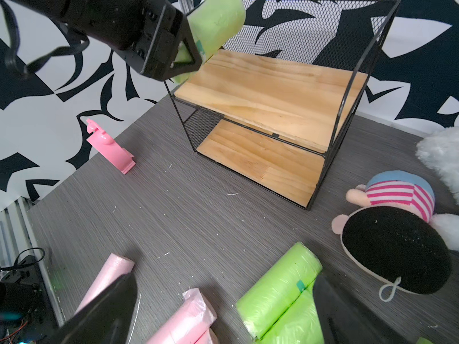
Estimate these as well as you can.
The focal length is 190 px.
Does moving the pink roll at (118, 265) a short way to the left in the image take it farther from the lime green roll at (216, 20)?
yes

If you nudge a selection box from the lime green roll at (216, 20) to the pink roll at (118, 265) on this image using arrow keys, do you press left or right?
left

